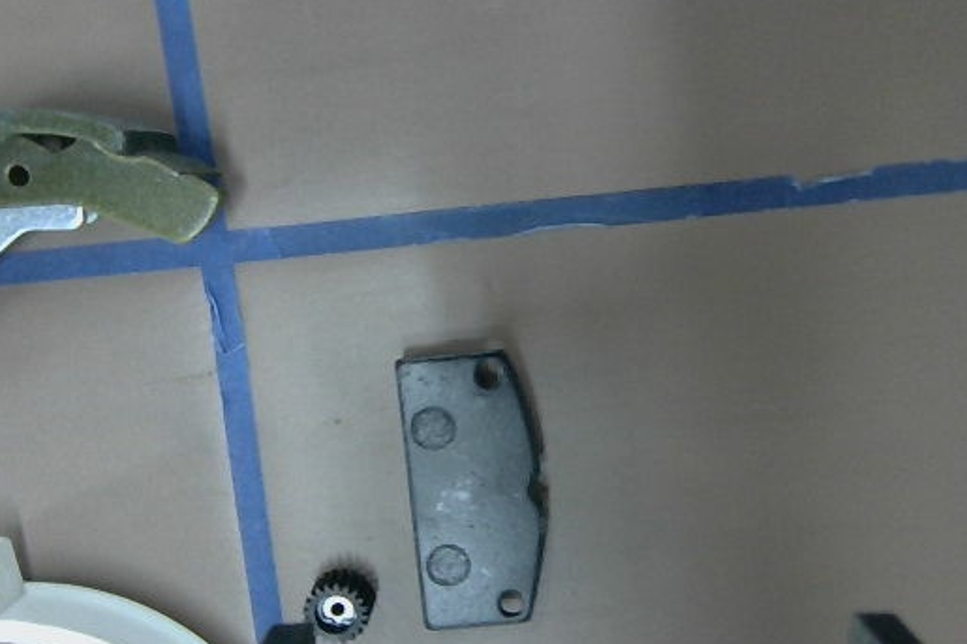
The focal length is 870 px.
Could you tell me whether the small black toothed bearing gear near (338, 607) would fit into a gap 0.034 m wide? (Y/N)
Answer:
Y.
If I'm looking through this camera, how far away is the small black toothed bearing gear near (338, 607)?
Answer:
0.281 m.
